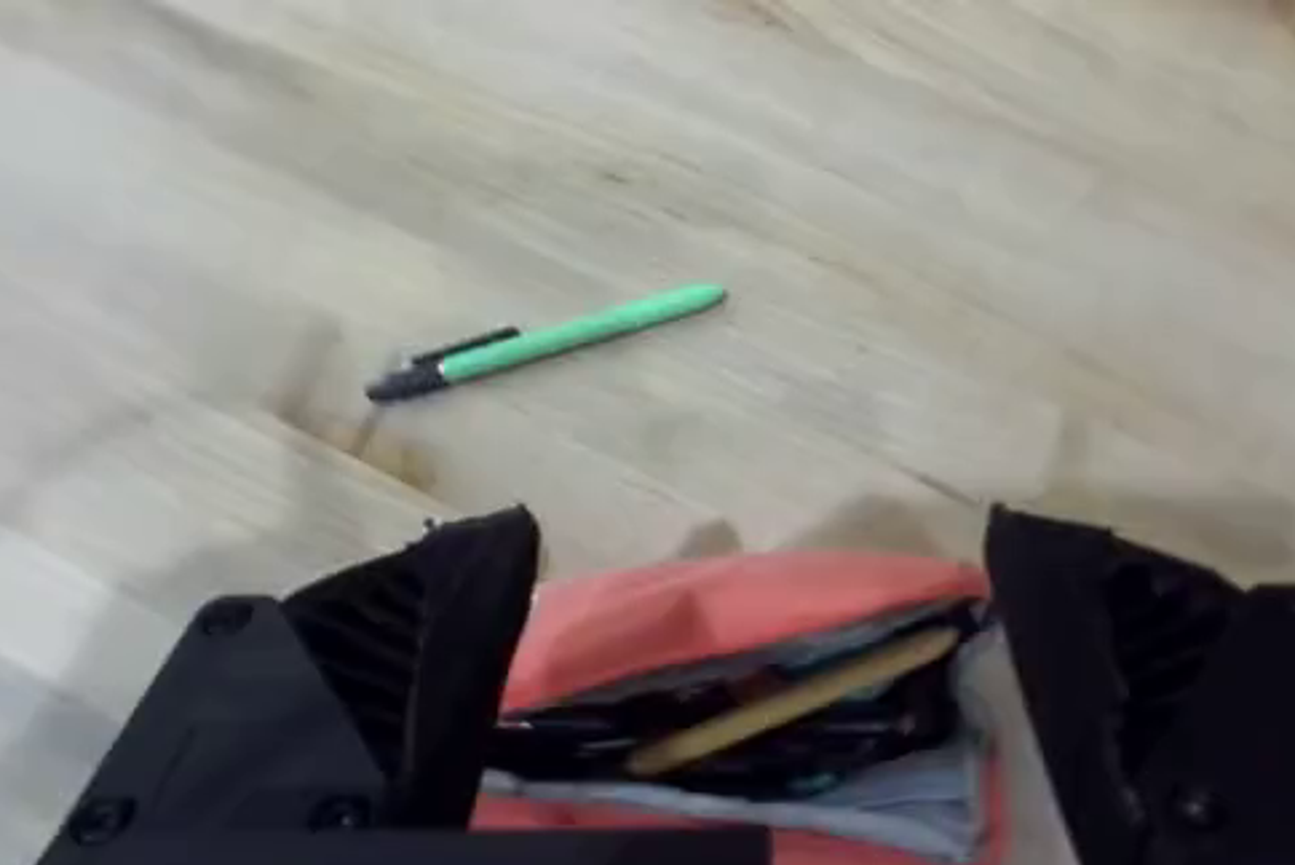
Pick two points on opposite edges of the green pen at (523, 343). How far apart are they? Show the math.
Actual span ≈ 14.3 cm
Edge pixels: (367, 390), (716, 287)
Apparent span = √((716 − 367)² + (390 − 287)²) = 364 px
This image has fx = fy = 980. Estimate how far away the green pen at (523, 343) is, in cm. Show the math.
Distance from the camera = focal length × actual span ÷ apparent span = 980 × 14.3 ÷ 364 = 38.5 cm
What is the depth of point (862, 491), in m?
0.368
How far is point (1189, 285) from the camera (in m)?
0.363
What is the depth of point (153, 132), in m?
0.416
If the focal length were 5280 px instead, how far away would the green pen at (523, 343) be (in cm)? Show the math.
Distance from the camera = focal length × actual span ÷ apparent span = 5280 × 14.3 ÷ 364 = 207.4 cm
